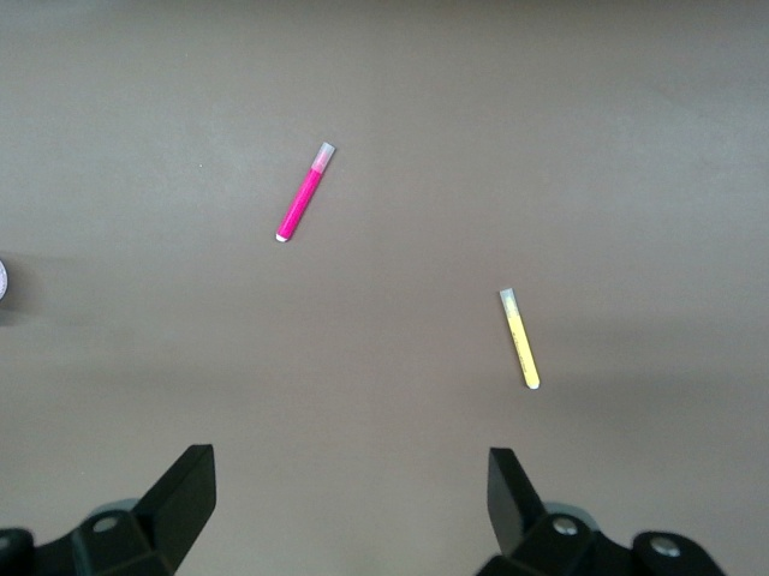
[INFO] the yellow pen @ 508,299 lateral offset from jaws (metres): 0.165 to the right
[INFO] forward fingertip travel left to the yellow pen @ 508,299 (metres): 0.413
